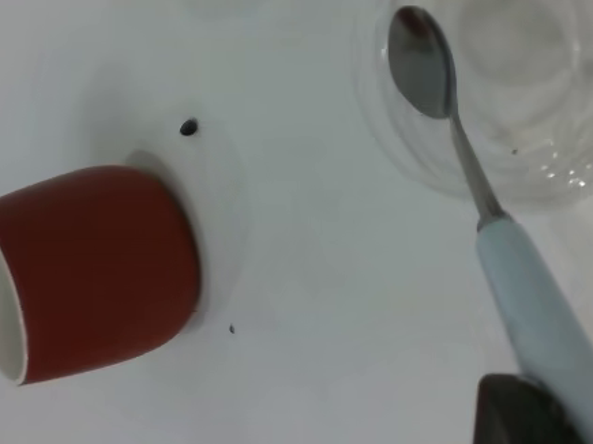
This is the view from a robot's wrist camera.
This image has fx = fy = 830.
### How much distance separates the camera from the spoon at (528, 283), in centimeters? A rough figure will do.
Roughly 14 centimeters from the viewpoint.

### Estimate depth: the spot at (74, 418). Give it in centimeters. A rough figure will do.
57 centimeters from the camera.

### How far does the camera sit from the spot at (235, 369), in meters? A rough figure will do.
Around 0.38 meters.

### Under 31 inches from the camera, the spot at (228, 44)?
Yes

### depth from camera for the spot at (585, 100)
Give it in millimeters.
I'd say 212 millimeters.

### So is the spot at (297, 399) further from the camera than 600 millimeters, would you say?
No

